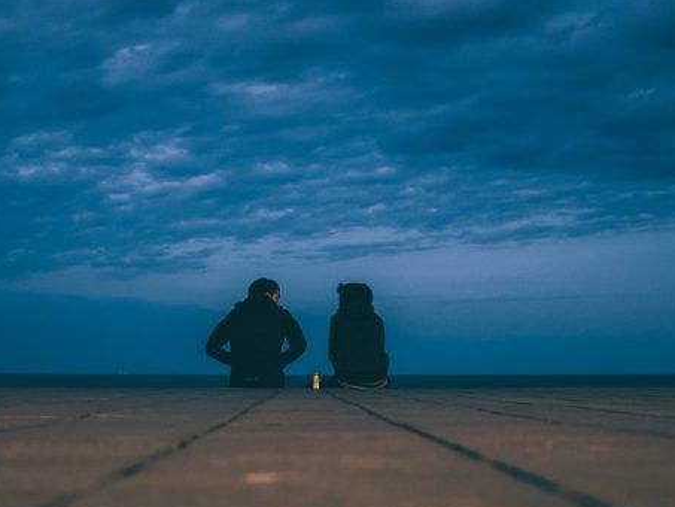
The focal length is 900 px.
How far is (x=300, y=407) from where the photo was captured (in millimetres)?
5746

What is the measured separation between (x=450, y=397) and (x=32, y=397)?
11.4 ft

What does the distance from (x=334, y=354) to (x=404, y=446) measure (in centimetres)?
751

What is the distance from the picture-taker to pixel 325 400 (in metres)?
7.00

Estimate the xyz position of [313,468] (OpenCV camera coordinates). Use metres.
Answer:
(-0.07, 0.59, 2.44)

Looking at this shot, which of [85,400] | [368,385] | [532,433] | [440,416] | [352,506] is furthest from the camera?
[368,385]

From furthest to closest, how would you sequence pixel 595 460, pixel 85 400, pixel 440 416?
pixel 85 400
pixel 440 416
pixel 595 460

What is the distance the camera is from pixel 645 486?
2.10 m

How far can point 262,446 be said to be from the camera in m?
3.08

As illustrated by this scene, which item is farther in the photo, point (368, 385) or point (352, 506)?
point (368, 385)

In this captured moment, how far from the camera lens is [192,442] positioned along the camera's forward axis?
324 centimetres

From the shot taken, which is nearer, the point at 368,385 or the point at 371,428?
the point at 371,428

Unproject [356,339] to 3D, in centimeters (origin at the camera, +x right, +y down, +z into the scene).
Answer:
(22, 100, 1053)

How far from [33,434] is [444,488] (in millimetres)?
2078

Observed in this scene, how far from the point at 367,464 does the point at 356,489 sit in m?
0.50

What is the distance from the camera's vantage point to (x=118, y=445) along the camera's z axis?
3093 millimetres

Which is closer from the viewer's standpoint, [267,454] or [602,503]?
[602,503]

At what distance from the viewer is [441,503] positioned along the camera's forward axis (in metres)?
1.86

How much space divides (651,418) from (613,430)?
92 cm

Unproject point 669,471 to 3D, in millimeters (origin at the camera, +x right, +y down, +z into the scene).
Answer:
(867, 571, 2379)

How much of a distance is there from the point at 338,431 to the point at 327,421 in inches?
26.7

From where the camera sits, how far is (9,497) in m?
1.93

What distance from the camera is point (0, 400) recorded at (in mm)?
6633
